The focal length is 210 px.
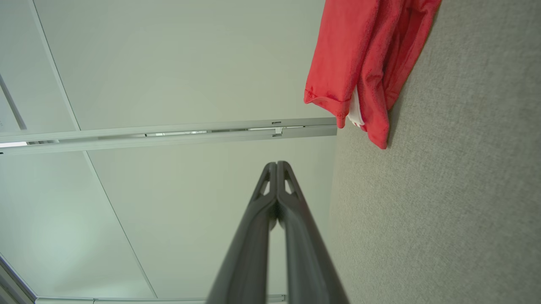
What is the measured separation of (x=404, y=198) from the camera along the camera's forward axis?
0.584 feet

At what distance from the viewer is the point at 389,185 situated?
19.8cm

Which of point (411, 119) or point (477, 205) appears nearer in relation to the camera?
point (477, 205)

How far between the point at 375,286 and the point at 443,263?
125 mm

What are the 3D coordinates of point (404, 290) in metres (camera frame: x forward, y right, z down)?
(0.188, 0.125, 0.132)

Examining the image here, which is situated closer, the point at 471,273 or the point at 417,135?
the point at 471,273

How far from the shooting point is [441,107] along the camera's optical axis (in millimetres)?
136

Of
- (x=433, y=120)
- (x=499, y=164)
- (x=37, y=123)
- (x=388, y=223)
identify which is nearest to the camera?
(x=499, y=164)

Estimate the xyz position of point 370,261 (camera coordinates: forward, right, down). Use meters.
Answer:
(0.245, 0.120, 0.134)

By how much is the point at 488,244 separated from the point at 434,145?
0.066 m

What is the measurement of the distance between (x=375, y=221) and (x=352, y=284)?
15.3cm

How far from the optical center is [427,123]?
0.147 metres

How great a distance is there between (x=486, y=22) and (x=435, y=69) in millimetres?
38

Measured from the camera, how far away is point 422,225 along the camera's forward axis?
16.0 cm

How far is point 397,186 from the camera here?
0.608ft

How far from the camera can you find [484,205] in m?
0.113

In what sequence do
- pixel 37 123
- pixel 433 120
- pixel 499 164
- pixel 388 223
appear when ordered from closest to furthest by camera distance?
pixel 499 164 → pixel 433 120 → pixel 388 223 → pixel 37 123

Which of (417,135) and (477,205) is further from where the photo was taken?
(417,135)

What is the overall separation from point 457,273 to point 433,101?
11.8 cm

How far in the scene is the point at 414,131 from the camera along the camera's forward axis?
160mm

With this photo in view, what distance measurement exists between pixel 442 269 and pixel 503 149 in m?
0.097

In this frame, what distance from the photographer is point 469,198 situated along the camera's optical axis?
0.399ft

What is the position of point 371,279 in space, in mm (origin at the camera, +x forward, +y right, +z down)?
(248, 123, 159)
